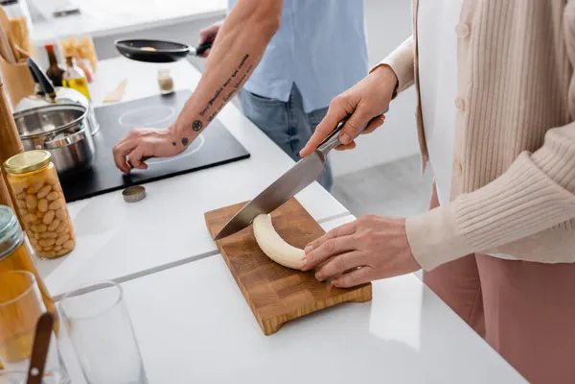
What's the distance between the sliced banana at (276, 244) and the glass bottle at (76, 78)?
about 1.02 metres

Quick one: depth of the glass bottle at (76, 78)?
about 2.26 metres

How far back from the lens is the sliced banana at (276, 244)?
about 1.48 metres

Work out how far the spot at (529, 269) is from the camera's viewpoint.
about 1.53 metres

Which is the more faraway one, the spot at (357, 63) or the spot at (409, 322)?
the spot at (357, 63)

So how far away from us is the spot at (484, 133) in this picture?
about 1.46 metres

